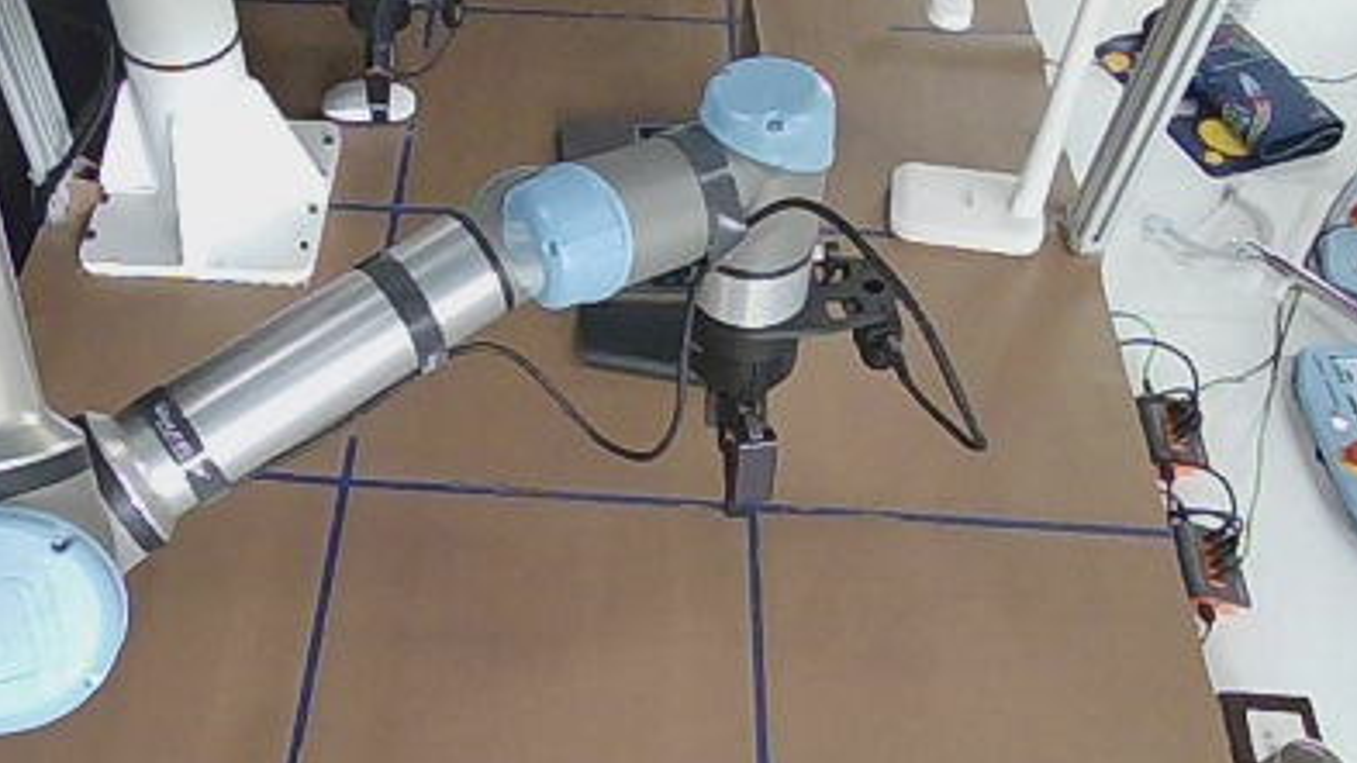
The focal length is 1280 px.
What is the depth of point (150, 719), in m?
1.107
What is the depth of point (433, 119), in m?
1.577
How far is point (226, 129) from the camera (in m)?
1.352
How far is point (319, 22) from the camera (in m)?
1.690
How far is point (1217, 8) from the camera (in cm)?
117.1
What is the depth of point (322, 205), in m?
1.472
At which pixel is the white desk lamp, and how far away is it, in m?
(923, 201), 1.458 m
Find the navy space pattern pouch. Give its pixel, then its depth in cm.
(1237, 105), 172.3 cm
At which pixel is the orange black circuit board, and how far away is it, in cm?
(1172, 422), 138.1 cm
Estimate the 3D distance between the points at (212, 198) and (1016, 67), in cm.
103.0
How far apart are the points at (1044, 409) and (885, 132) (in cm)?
45.4
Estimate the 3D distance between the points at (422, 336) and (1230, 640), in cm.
93.2
